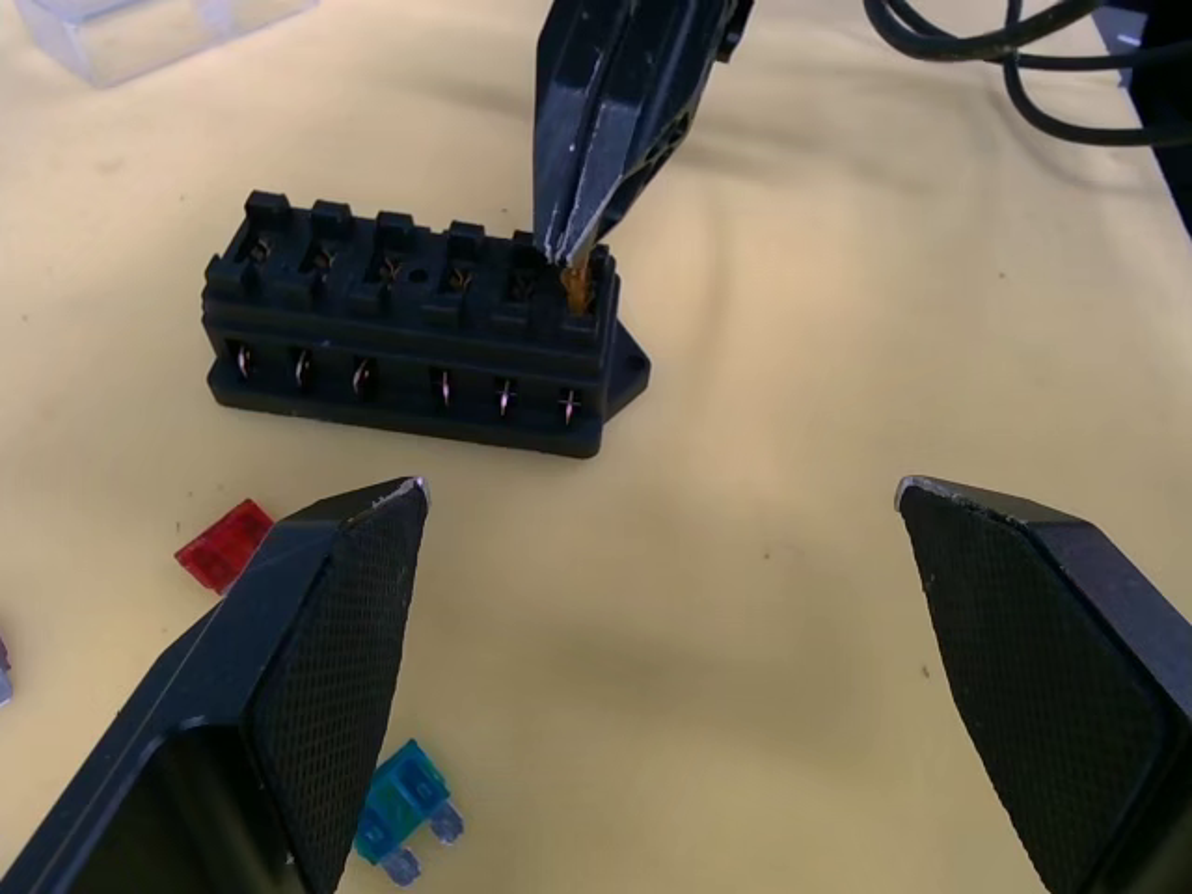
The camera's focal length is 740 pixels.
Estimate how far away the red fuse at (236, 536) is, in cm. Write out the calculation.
Actual span ≈ 1.9 cm
Opposite edges: (196, 577), (262, 511)
Span in pixels = √((262 - 196)² + (577 - 511)²) = 93 px
Distance from the camera = focal length · actual span / span in pixels = 740 · 1.9 / 93 = 15.1 cm
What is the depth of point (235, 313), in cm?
16.9
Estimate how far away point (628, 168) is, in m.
0.141
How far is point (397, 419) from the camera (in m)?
0.179
